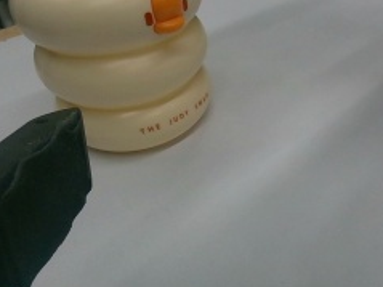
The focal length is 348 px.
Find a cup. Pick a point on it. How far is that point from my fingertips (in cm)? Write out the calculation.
Where the fingertips would meet: at (252, 159), depth ≈ 11.2 cm
Cup: at (114, 52), depth ≈ 17.2 cm
Ahead = object depth − fingertip depth = 17.2 − 11.2 = 6.0 cm
Right of the fingertips ≈ -6.3 cm
Down from the fingertips ≈ -5.0 cm
Total distance = √(ahead² + right² + down²) = √(6.0² + (-6.3)² + (-5.0)²) = 10.0 cm
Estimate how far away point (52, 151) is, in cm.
7.6
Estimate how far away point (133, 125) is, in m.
0.197
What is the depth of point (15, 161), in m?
0.067
